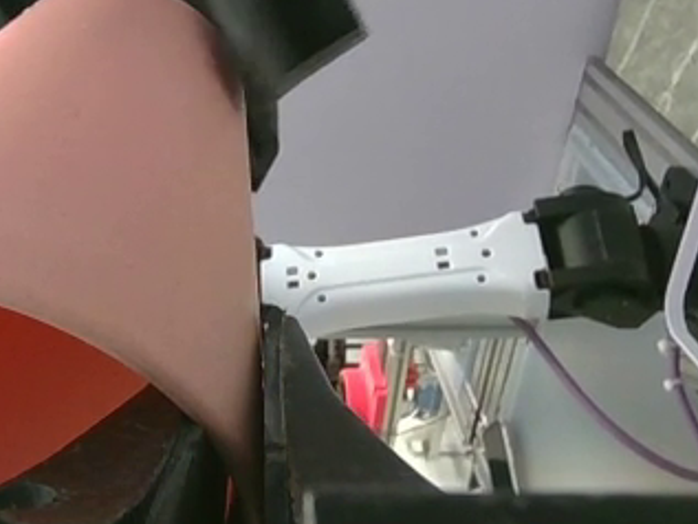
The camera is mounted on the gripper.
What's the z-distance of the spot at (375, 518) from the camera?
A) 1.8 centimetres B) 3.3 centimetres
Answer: B
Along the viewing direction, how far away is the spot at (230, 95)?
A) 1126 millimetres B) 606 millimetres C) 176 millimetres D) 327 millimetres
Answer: C
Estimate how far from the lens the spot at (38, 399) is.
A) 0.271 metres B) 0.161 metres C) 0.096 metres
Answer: B
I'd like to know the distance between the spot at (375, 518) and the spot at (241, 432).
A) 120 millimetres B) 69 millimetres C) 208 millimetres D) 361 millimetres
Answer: B
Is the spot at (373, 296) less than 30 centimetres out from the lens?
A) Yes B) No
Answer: B
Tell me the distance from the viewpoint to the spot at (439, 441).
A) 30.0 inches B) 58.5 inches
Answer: B
